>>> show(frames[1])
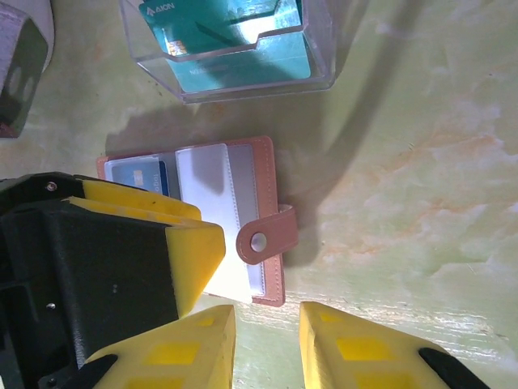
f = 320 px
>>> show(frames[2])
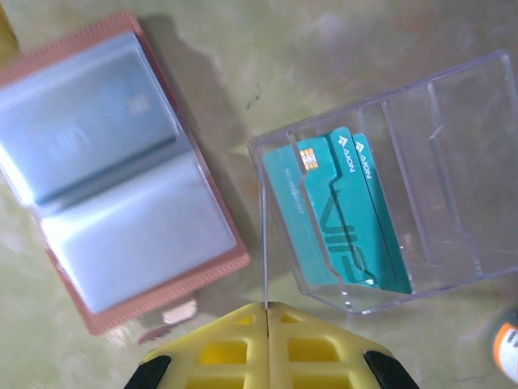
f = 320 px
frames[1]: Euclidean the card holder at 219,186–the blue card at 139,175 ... 6.9 cm
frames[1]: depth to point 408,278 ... 17.1 cm
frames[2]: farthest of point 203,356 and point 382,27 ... point 382,27
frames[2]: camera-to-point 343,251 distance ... 17.4 cm
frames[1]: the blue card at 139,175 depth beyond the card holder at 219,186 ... 3.0 cm
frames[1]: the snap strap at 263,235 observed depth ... 15.6 cm
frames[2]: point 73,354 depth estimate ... 19.7 cm
